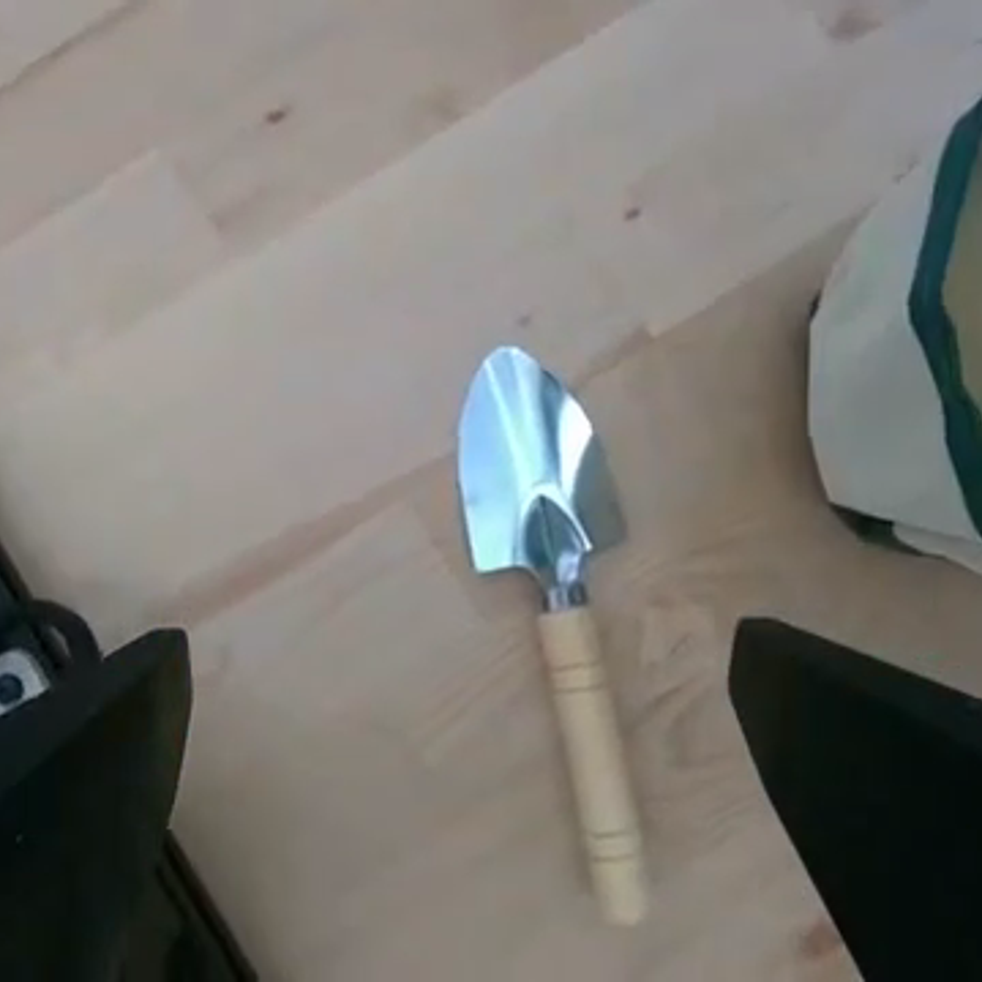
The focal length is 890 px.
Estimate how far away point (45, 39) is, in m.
0.290
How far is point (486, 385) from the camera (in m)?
0.277
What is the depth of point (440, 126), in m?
0.281
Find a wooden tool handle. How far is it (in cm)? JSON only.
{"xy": [568, 626], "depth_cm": 26.0}
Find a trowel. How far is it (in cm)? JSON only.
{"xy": [533, 467], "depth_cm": 27.4}
